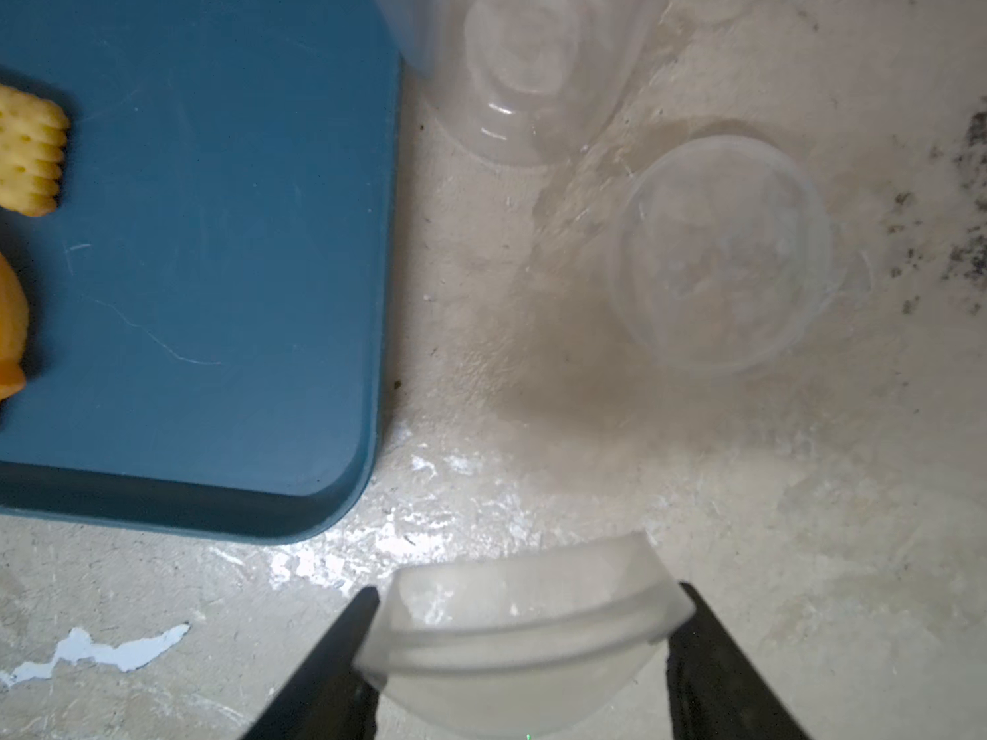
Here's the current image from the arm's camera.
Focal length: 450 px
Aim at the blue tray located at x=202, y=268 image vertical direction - up
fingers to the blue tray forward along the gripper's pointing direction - 7.6 cm
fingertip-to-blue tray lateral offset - left by 10.2 cm
